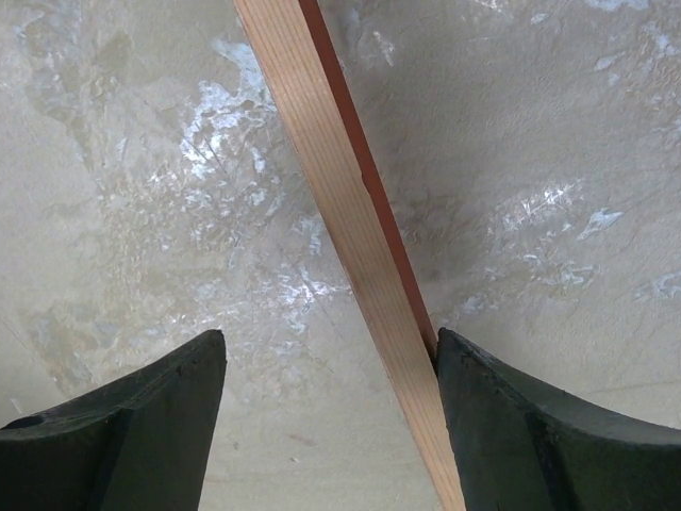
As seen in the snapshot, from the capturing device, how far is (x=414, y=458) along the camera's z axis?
0.222 metres

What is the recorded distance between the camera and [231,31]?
152 mm

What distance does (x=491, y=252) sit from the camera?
172mm

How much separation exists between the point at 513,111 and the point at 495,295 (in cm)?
6.9

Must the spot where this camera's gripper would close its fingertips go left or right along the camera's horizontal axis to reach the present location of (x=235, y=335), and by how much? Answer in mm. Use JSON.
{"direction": "left", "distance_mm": 43}

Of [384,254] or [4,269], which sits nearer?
[384,254]

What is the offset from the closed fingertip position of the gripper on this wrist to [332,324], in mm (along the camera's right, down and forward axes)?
(0, 1, 48)

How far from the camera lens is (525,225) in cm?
16.6

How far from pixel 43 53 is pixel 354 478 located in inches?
9.03

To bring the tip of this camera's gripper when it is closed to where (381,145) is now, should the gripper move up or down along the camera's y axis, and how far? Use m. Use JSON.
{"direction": "up", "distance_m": 0.066}

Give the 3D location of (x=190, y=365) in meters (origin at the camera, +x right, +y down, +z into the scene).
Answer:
(-0.036, 0.026, 0.110)

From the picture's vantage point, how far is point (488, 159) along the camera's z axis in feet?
0.518

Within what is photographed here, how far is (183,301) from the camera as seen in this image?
20.1 centimetres

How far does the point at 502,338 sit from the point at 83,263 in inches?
7.13

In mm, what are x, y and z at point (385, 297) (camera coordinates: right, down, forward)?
(14, 13, 142)

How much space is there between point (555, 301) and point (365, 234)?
0.294 ft

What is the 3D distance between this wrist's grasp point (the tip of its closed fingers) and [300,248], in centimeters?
4.8

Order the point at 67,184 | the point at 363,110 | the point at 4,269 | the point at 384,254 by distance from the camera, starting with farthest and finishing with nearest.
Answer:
the point at 4,269 > the point at 67,184 > the point at 363,110 > the point at 384,254

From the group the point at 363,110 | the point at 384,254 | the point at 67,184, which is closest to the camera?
the point at 384,254

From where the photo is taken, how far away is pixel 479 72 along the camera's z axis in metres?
0.147

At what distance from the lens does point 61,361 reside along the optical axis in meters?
0.228

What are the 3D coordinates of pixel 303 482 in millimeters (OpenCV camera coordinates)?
(-19, 120, 241)

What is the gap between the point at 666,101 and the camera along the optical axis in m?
0.143

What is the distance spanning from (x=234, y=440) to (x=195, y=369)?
139 mm

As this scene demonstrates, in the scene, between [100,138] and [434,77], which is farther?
[100,138]

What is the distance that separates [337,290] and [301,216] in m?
0.034

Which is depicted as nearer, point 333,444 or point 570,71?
point 570,71
